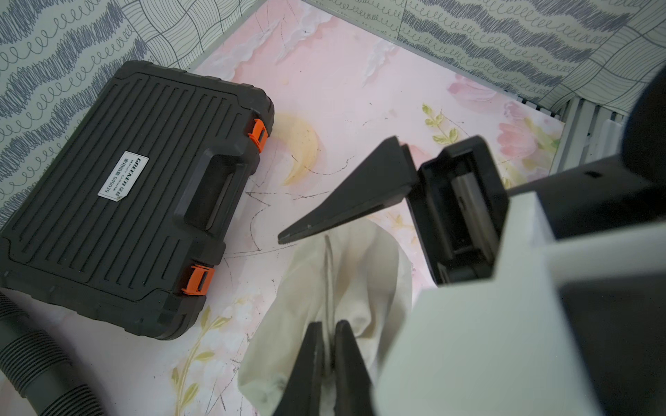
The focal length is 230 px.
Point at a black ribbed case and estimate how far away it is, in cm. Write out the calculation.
Location: (126, 198)
Edge pixels: (83, 315), (179, 69)
Apparent span = √((179 − 83)² + (315 − 69)²) = 264 px
Physical span ≈ 36.2 cm
Distance = focal length × physical span / apparent span = 230 × 36.2 / 264 = 31.5 cm
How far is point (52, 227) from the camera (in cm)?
31.0
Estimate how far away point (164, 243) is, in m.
0.304
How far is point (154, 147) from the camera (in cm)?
35.2
